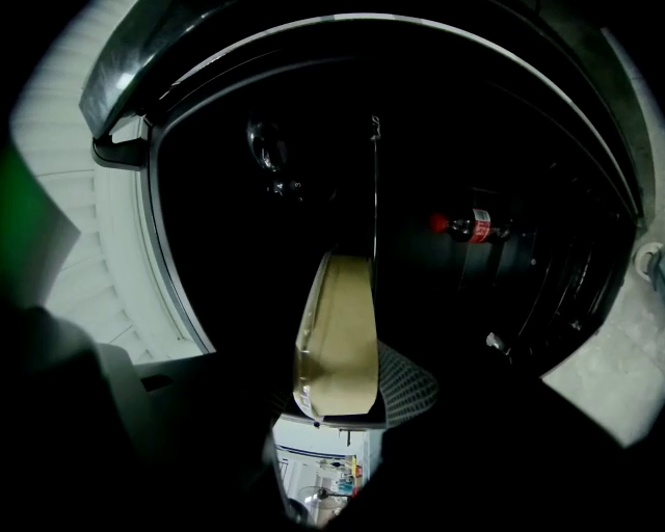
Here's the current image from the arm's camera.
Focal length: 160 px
Which has the larger distance to the camera, pixel [471, 239] or pixel [446, 262]?
Pixel [446, 262].
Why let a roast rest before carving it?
Resting lets the juices settle back into the meat so less runs out when you cut it.
what depth is the cola bottle at [470, 225] at
About 19.3 cm.
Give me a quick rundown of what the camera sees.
The wrist camera looks into a dark, black-walled space with a thin vertical divider line down the middle. Some items lie inside, and a tan, flat-faced object sits near the gripper at the centre. Pale surfaces show on the left and right, with a bright, cluttered patch at the bottom.
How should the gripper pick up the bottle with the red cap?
Grip gently around its middle, don't crush it.
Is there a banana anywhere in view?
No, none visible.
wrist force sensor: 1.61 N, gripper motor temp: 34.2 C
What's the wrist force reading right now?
1.61 N
